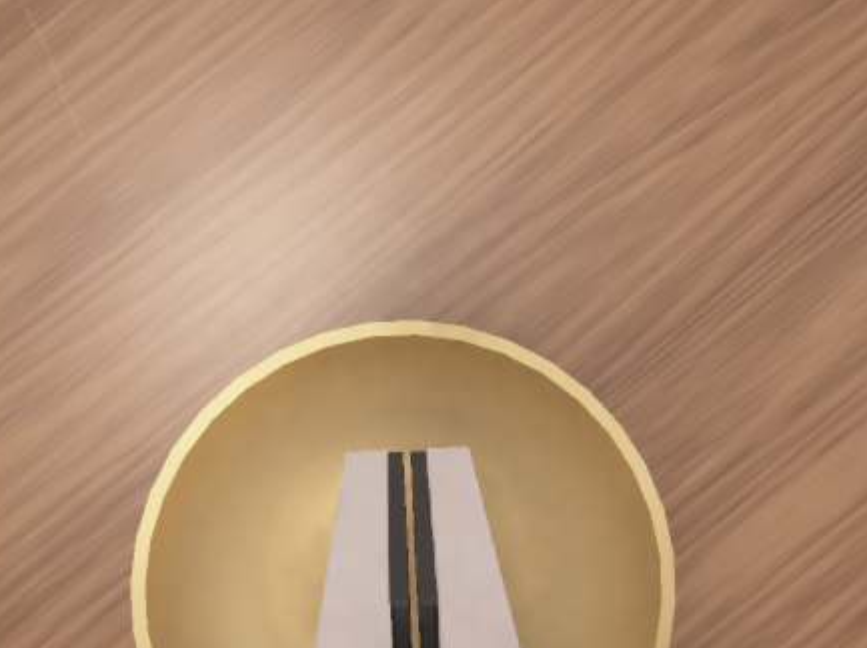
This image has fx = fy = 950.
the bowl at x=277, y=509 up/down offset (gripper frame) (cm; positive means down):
6.8
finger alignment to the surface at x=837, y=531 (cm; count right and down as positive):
(11.1, 7.8)
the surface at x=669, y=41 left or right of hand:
right
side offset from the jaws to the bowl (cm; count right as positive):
-2.9
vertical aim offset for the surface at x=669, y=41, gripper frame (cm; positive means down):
-3.2
